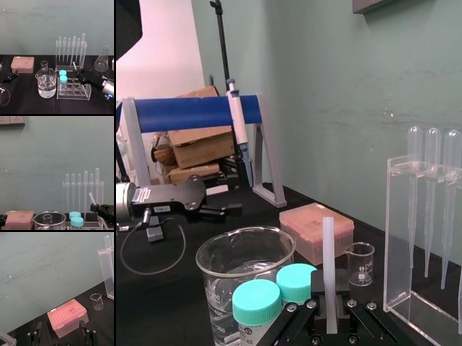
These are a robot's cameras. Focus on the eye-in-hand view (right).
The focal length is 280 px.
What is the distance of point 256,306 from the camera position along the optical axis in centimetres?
19.0

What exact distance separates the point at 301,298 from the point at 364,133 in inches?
30.47

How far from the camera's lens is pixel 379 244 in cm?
48.9

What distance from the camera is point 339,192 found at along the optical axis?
3.577 ft

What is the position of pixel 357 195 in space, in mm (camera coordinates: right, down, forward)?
(245, 81, 994)

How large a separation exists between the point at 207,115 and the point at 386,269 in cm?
49.4

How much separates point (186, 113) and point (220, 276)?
0.466 meters

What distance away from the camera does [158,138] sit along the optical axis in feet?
6.914

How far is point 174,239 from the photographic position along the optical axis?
1.893ft

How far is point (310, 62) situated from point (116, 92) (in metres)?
1.928

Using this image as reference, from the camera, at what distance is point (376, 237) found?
513mm

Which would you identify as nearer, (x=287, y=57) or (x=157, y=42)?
(x=287, y=57)

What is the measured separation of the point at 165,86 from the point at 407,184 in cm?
259.4

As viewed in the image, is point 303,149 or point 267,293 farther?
point 303,149

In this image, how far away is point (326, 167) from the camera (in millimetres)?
1141

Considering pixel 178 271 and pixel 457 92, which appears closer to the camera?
pixel 178 271

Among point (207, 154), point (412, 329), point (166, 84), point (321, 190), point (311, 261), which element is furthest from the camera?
point (166, 84)

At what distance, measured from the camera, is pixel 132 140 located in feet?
1.848

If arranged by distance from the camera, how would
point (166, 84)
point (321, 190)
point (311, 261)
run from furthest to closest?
point (166, 84) → point (321, 190) → point (311, 261)

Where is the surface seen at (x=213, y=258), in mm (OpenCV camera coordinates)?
(-77, 88, 295)

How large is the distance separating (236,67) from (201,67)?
93.5cm

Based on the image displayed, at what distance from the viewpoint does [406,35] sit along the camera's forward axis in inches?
27.97

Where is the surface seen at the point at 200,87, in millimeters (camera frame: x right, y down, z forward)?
(-791, -763, 2608)
